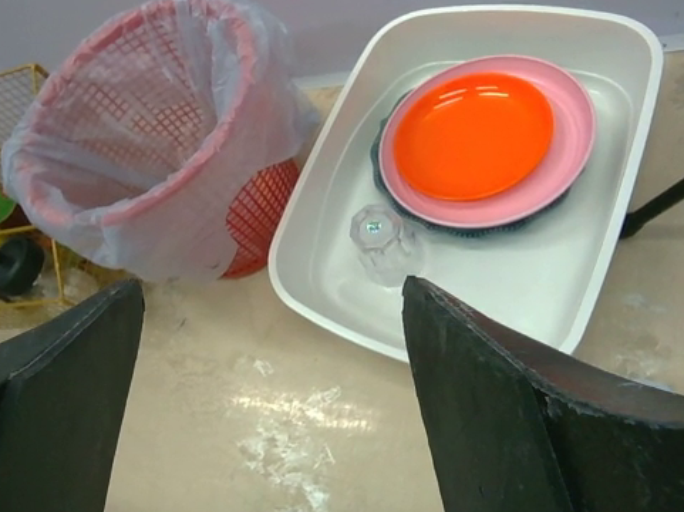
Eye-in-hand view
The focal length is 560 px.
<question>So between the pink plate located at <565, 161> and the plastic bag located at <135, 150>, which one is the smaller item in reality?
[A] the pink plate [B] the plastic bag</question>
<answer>[A]</answer>
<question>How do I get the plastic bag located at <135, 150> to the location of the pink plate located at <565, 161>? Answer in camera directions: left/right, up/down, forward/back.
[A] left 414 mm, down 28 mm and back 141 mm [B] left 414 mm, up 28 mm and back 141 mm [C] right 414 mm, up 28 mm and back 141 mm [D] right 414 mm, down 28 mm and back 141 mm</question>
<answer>[D]</answer>
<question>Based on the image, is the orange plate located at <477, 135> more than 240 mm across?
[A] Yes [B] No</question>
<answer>[B]</answer>
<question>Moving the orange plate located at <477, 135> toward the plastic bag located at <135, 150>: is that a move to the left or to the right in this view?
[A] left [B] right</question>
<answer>[A]</answer>
